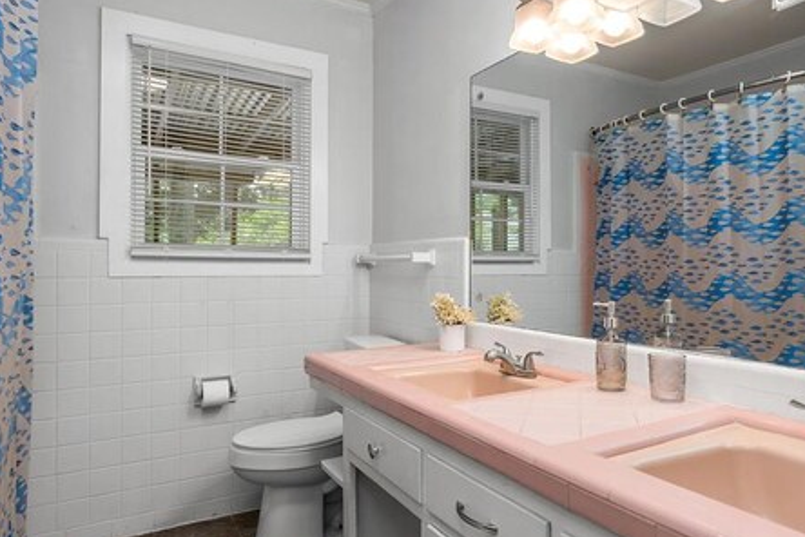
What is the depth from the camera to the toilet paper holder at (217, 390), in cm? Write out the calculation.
Opposite edges: (192, 393), (237, 393)
Physical size across the view: about 21.1 cm
Apparent size = 237 - 192 = 45 px
Focal length: about 540 px
Depth = focal length * physical size / apparent size = 540 * 21.1 / 45 = 253.2 cm
